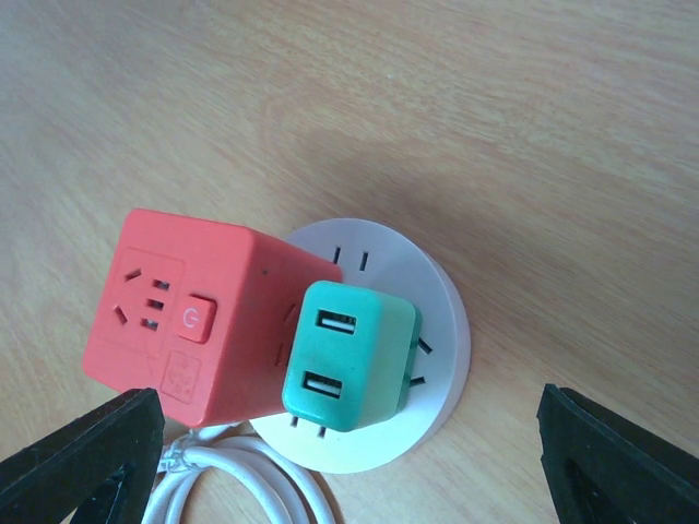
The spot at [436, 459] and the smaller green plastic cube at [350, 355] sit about 3 inches from each other.
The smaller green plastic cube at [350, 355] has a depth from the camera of 5 inches.
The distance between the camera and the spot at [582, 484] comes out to 3 inches.
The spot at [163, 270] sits 5 inches from the camera.
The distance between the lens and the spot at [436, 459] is 7 inches.
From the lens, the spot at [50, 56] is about 14 inches away.
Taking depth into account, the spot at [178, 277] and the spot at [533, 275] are 5 inches apart.
